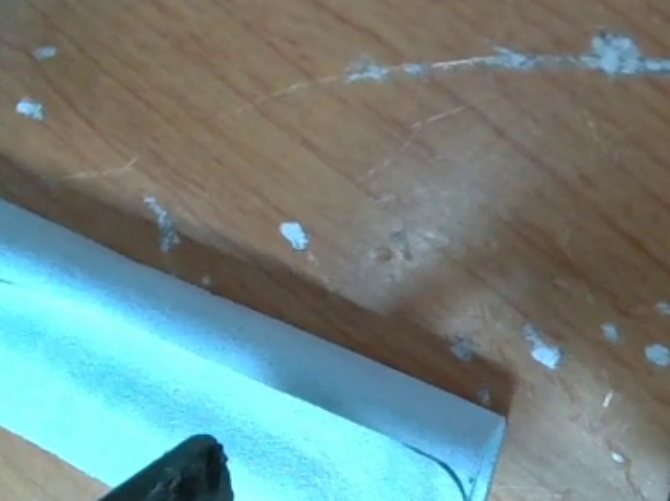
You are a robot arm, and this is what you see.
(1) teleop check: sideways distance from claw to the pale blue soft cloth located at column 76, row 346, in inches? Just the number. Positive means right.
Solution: -2.7
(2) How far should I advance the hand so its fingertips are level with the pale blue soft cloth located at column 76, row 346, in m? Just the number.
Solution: 0.034
